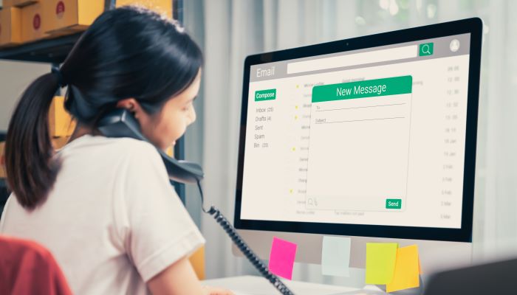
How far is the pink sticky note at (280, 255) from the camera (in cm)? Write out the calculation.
Edges: (285, 239), (278, 276)
Actual size ≈ 7.4 cm
Apparent size = √((285 − 278)² + (276 − 239)²) = 38 px
Focal length ≈ 580 px
Depth = focal length × actual size / apparent size = 580 × 7.4 / 38 = 112.9 cm
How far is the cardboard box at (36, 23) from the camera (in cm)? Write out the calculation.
Edges: (27, 5), (36, 40)
Actual size ≈ 15.0 cm
Apparent size = √((36 − 27)² + (40 − 5)²) = 36 px
Depth = focal length × actual size / apparent size = 580 × 15.0 / 36 = 241.7 cm
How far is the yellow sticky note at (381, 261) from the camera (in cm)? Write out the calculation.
Edges: (381, 242), (381, 285)
Actual size ≈ 7.5 cm
Apparent size = 285 − 242 = 43 px
Depth = focal length × actual size / apparent size = 580 × 7.5 / 43 = 101.2 cm
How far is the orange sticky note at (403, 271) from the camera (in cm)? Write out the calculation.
Edges: (403, 246), (403, 289)
Actual size ≈ 7.5 cm
Apparent size = 289 − 246 = 43 px
Depth = focal length × actual size / apparent size = 580 × 7.5 / 43 = 101.2 cm
